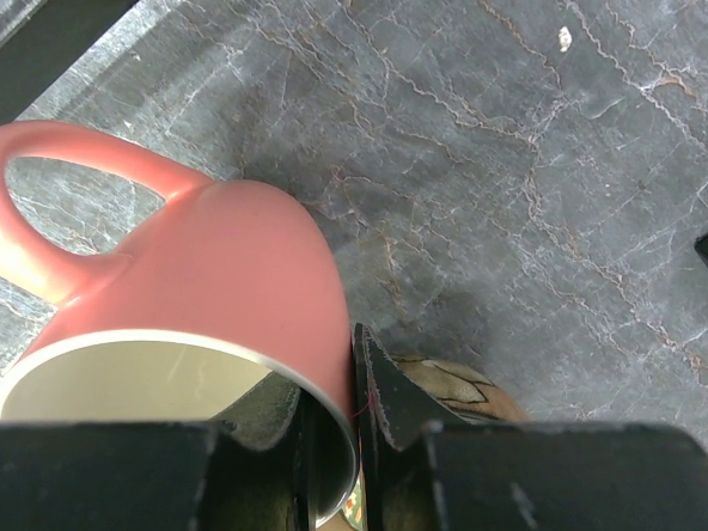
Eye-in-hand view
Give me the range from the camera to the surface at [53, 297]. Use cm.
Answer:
9.5
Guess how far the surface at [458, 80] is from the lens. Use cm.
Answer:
17.6
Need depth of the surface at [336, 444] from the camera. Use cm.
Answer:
10.6
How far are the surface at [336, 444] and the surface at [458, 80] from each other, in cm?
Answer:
13.8
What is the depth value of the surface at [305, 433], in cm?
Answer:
6.7
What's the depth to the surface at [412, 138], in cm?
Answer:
18.7
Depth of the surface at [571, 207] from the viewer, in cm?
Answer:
20.3
